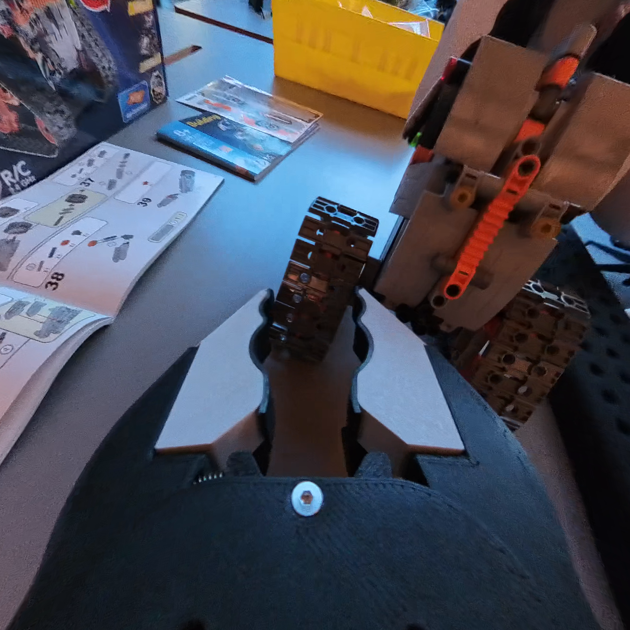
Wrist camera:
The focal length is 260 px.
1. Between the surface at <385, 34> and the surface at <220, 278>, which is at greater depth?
surface at <385, 34>
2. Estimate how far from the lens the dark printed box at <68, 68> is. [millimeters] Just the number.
212
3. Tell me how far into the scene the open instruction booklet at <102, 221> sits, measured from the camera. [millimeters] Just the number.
206
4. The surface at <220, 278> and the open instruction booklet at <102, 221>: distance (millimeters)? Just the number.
102
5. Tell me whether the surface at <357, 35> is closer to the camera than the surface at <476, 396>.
no
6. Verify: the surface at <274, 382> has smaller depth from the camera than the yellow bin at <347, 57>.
yes
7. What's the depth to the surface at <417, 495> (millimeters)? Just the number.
51
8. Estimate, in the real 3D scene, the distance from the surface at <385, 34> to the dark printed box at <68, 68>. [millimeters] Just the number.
412
